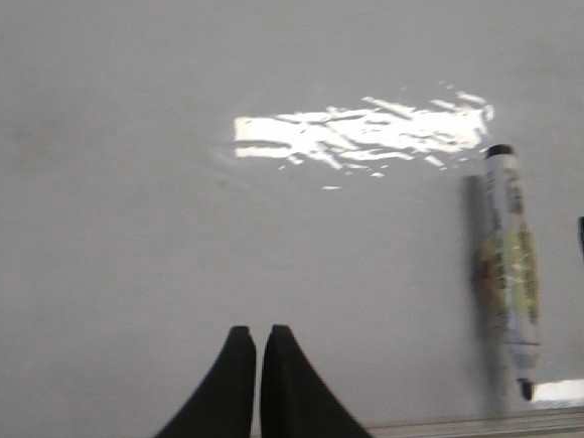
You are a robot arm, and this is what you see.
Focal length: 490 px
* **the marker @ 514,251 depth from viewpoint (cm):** 24.5
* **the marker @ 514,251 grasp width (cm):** 2.0
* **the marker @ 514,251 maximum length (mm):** 130
